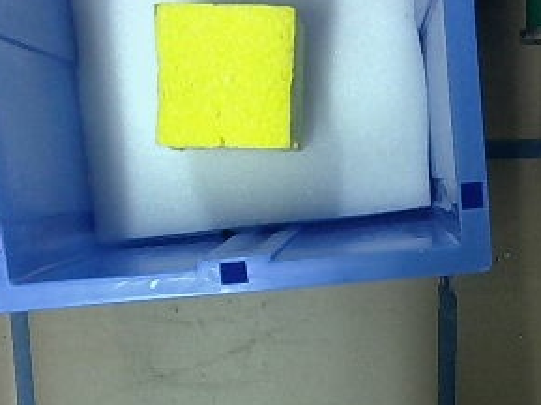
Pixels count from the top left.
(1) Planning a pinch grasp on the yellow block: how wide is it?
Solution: Roughly 2.5 inches.
